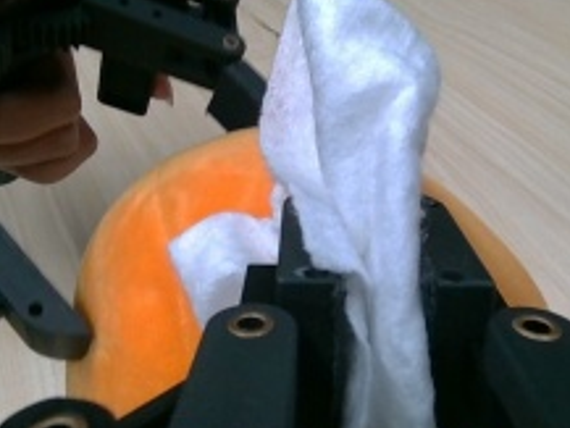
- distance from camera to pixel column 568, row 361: 0.062 m.
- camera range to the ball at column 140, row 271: 0.115 m.
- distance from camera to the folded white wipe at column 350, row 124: 0.080 m.
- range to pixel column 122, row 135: 0.355 m.
